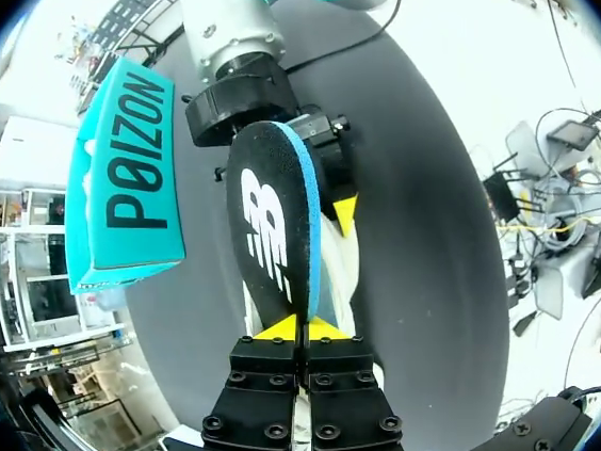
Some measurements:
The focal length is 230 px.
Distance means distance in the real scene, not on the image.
Input: Give an estimate of the distance between the spot at column 478, row 105 and the spot at column 460, row 140. Answer in a sentence.
Output: The distance from the spot at column 478, row 105 to the spot at column 460, row 140 is 40.9in.
Input: Give an estimate of the distance between the spot at column 202, row 317 and the spot at column 199, row 295. Answer in a sentence.
Output: The distance from the spot at column 202, row 317 to the spot at column 199, row 295 is 1.4in.
Input: Give an estimate of the distance between the spot at column 354, row 364 and the spot at column 133, row 144. Answer in a sentence.
Output: The distance from the spot at column 354, row 364 to the spot at column 133, row 144 is 15.1in.
